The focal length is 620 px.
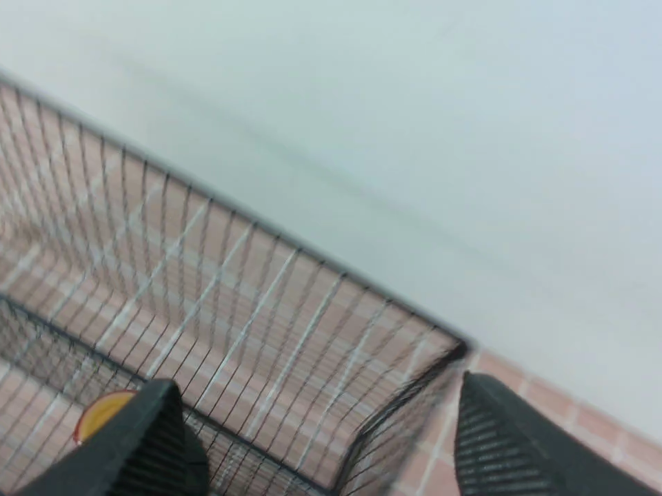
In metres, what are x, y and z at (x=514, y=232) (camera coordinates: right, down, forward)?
(0.128, -0.011, 0.446)

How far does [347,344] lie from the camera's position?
56.7cm

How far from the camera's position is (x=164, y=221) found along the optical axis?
58.8cm

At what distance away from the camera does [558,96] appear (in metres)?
0.343

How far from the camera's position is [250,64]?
1.400ft

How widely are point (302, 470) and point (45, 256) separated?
0.957 ft

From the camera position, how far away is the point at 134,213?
58.6 centimetres

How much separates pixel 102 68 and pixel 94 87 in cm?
3.2

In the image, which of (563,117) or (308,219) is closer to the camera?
(563,117)

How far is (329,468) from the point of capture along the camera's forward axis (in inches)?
20.18

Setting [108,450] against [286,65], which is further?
[286,65]

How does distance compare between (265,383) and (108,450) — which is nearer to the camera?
(108,450)

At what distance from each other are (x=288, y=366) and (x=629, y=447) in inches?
12.39

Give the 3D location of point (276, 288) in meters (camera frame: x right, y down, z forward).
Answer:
(-0.050, 0.038, 0.580)

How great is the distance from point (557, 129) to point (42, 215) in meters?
0.440

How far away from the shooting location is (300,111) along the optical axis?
0.443m

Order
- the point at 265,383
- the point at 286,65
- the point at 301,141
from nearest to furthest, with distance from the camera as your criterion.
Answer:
the point at 286,65 → the point at 301,141 → the point at 265,383

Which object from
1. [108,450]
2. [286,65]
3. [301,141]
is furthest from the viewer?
[301,141]

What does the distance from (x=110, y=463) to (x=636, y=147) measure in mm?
339

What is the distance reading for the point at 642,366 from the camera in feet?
1.656

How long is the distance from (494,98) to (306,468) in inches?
12.76

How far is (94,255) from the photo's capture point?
55.7 centimetres

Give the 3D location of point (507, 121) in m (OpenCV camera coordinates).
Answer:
(0.102, -0.074, 0.371)
